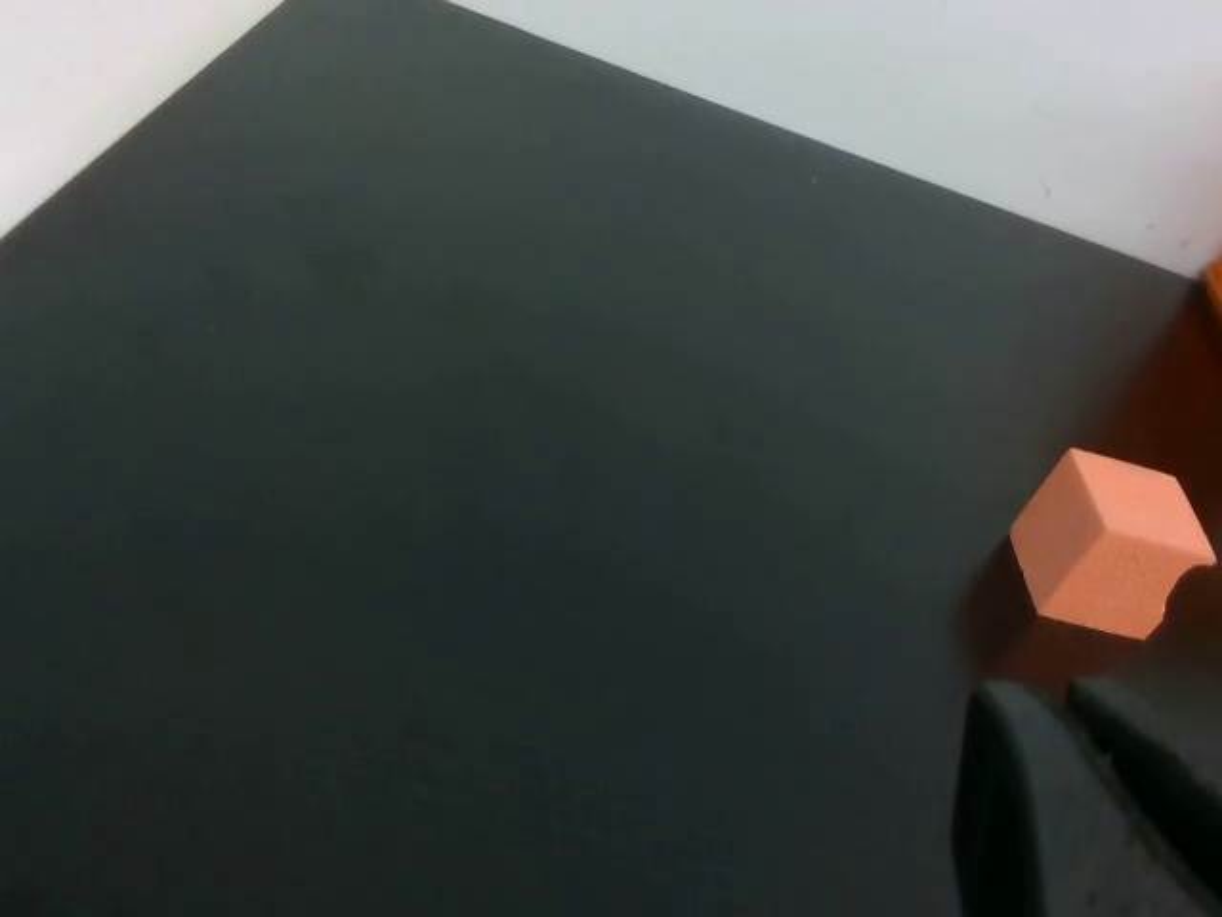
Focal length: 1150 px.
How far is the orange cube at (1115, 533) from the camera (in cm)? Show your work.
Actual span ≈ 5.0 cm
Opposite edges: (1091, 626), (1134, 466)
Span in pixels = √((1134 − 1091)² + (626 − 466)²) = 166 px
Distance = focal length × actual span ÷ span in pixels = 1150 × 5.0 ÷ 166 = 34.6 cm
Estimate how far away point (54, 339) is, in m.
0.309
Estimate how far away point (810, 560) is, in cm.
32.7
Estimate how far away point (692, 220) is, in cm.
47.0
